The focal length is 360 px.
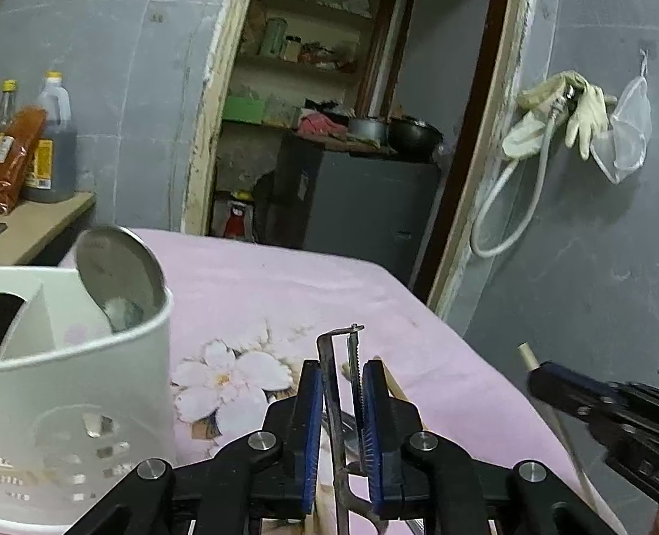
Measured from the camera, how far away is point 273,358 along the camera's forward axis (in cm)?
30.5

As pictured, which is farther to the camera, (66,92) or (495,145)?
(495,145)

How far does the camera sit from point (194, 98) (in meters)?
0.64

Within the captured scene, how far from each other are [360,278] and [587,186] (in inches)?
25.34

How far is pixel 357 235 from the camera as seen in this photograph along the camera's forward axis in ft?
4.23

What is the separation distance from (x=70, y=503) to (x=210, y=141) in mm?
721

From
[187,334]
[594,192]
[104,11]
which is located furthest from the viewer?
[594,192]

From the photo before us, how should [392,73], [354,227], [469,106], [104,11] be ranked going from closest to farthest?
[104,11], [469,106], [354,227], [392,73]

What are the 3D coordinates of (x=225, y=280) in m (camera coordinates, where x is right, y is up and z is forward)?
(-0.121, -0.015, 0.407)

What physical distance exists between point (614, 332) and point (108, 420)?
0.87m

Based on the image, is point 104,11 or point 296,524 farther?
point 104,11

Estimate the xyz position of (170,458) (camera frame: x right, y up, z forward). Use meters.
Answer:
(-0.076, -0.090, 0.142)

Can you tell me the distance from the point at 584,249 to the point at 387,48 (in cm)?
161.7

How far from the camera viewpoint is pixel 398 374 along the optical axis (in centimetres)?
31.9

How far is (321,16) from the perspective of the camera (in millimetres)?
1729

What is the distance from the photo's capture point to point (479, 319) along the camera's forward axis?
104.2 centimetres

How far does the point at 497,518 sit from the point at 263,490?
5.2 centimetres

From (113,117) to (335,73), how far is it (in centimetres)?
158.7

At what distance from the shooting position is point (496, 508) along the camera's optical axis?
5.9 centimetres

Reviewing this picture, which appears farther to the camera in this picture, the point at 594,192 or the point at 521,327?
the point at 521,327

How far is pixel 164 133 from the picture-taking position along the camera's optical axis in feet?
2.11

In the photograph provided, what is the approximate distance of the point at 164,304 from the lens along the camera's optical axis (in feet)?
0.40

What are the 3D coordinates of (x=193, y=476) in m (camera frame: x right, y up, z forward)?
(-0.031, -0.047, 0.068)
